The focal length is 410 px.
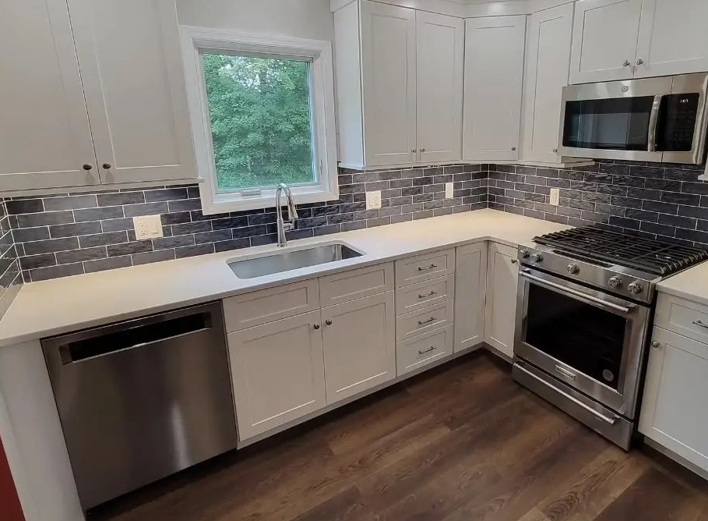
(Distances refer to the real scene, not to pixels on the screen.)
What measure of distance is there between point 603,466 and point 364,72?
241cm

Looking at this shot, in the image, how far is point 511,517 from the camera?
1771 mm

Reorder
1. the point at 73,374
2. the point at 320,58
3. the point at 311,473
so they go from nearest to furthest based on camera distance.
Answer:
the point at 73,374 < the point at 311,473 < the point at 320,58

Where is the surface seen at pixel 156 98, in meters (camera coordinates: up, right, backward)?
(0.71, -0.87, -1.83)

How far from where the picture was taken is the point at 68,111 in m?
1.69

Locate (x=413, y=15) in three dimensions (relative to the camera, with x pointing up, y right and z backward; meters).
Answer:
(1.46, 0.36, -2.39)

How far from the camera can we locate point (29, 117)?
164 cm

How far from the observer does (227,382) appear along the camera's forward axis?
78.4 inches

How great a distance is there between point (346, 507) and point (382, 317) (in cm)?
95

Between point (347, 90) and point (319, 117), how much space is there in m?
0.25

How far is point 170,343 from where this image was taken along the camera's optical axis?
182cm

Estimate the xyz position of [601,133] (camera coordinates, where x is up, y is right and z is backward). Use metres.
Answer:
(0.69, 1.35, -2.15)

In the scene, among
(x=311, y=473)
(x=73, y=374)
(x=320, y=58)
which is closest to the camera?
(x=73, y=374)

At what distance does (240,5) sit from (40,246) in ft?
5.20

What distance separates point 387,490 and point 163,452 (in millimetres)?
1037

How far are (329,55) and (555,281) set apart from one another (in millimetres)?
1888

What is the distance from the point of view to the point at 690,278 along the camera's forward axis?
5.97 ft

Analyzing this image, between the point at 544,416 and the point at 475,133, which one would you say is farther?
the point at 475,133

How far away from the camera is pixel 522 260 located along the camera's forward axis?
2.42 meters

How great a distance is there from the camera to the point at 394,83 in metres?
2.43

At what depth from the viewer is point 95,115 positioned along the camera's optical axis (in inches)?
68.5

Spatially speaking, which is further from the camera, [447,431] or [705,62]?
[447,431]

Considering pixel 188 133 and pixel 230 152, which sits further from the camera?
pixel 230 152
